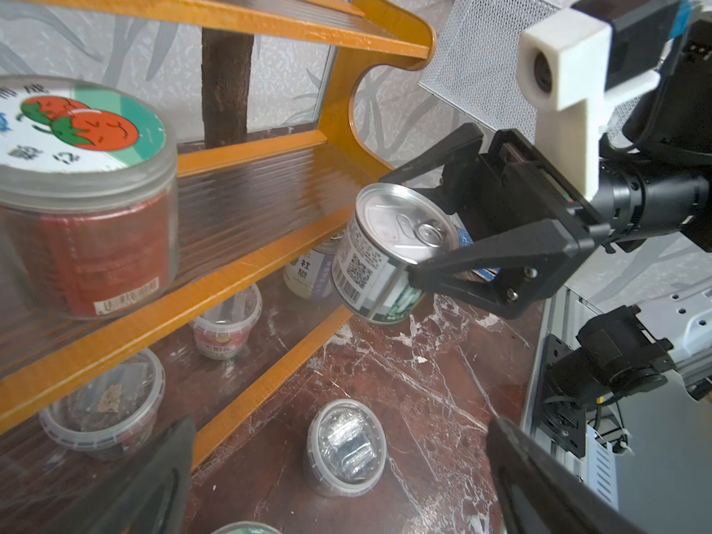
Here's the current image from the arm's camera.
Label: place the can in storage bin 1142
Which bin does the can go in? Bin 1142
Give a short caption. A black robot gripper holds a small can beside a wooden shelf with plastic tubs.
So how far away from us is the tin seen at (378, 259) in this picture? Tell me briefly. 18.2 centimetres from the camera.
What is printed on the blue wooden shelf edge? The shelf edge is orange-yellow, not blue.
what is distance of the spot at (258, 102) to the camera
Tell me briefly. Roughly 68.9 centimetres.
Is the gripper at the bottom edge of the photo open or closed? Open
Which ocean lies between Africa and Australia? The Indian Ocean lies between Africa and Australia.
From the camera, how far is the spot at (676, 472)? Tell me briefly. About 47.4 centimetres.
